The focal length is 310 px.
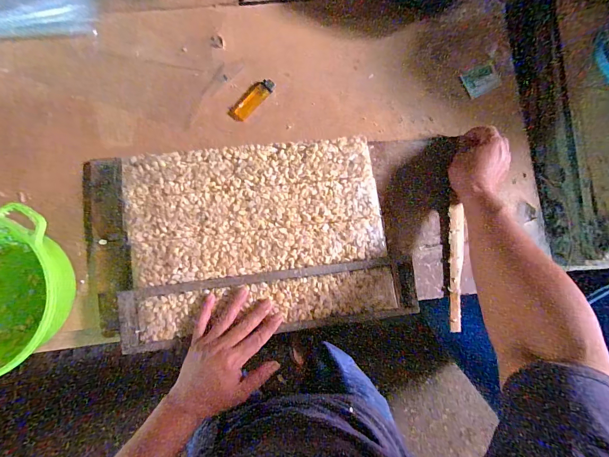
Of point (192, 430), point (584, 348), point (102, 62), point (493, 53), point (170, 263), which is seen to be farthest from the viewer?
point (493, 53)

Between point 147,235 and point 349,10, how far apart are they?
19.89 inches

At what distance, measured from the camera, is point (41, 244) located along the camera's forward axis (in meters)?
0.38

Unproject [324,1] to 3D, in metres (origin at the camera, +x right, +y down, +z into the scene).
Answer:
(0.035, -0.401, 0.542)

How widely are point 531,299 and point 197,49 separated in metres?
0.59

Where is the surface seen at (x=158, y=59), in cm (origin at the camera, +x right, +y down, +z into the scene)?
(-23.3, -26.9, 49.0)

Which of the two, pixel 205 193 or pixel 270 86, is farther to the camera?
pixel 270 86

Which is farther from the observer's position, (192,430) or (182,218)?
(182,218)

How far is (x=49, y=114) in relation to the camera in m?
0.49

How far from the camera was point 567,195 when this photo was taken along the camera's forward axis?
53.9 cm

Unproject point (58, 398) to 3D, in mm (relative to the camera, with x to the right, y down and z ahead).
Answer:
(-368, 255, 459)

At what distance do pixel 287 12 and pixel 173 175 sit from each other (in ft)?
1.15

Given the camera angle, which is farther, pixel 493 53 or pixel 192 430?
pixel 493 53

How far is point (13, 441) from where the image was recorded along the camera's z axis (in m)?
0.42

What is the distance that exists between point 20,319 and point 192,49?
1.612 feet

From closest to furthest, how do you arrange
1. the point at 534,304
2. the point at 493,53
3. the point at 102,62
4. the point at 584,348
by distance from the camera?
1. the point at 584,348
2. the point at 534,304
3. the point at 102,62
4. the point at 493,53

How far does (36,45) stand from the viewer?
1.568 feet

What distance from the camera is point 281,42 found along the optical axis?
0.53 metres

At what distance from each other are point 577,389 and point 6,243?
27.62 inches

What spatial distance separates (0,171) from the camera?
1.557 ft

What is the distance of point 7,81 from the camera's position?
0.48 m

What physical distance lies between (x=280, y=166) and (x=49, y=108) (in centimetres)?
38.7

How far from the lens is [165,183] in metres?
0.44
